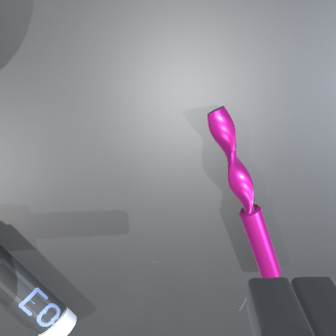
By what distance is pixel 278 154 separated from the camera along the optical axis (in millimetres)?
155

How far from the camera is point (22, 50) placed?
0.15 metres

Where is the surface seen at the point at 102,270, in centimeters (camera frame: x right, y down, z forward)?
(-3.3, 5.3, 17.3)

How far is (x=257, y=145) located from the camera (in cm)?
15.4

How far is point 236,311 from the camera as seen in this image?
178 millimetres

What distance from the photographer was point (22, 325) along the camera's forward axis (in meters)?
0.18

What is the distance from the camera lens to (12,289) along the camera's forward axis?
0.16 meters

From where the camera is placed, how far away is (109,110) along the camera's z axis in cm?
15.2

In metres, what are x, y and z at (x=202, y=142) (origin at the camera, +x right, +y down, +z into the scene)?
(0.016, -0.011, 0.154)

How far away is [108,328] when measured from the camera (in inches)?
7.21

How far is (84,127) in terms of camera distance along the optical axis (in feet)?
0.51
